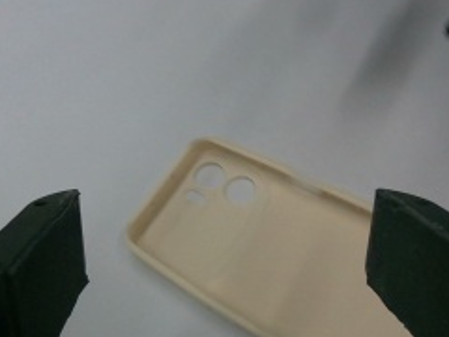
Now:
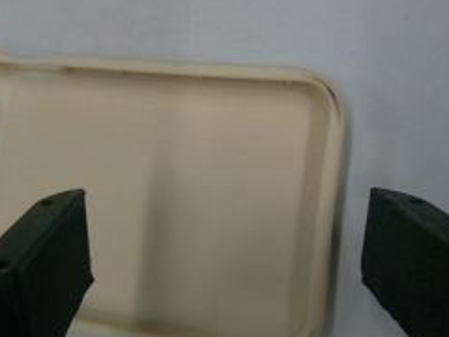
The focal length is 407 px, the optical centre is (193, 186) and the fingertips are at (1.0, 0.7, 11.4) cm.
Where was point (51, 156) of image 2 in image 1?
[291, 240]
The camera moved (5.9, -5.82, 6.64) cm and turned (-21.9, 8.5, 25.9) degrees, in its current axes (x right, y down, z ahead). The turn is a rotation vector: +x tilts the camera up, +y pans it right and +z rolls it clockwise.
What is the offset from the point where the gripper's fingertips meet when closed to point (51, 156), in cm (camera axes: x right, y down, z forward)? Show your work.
Same point in image 1: (291, 240)
Lens distortion: small
With the camera's turn undone = (291, 240) rotated by (21.9, -8.5, -25.9) degrees = (211, 52)
Shift in x = 211 - 51 = 160 px
Pixels from centre = 211 - 193 = 18 px
Depth = (focal length * move right - pixels from centre * move ahead) / shift = (407 * 5.9 - 18 * 6.64) / 160 = (2401.3 - 119.52) / 160 = 2281.78 / 160 = 14.3 cm
Right of the camera = (x - centre x) * depth / focal length = (51 - 193) * 14.3 / 407 = -5.0 cm
Down from the camera = (y - centre y) * depth / focal length = (156 - 186) * 14.3 / 407 = -1.1 cm
Offset = (right, down, depth) - fingertips = (-5.0, -1.1, 14.3) - (1.0, 0.7, 11.4) = (-6.0, -1.8, 2.9) cm
Would the fingertips close on that exact spot? no
